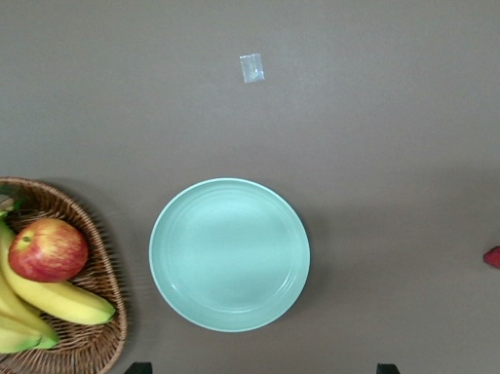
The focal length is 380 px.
### If a printed copy of the photo were rotated by 180 degrees once, where would the brown wicker basket at <88, 351> be, right or left?
right

### From the camera's perspective, should a hand pushing the apple at <49, 249> sideways away from the gripper start on its right or left side?
right

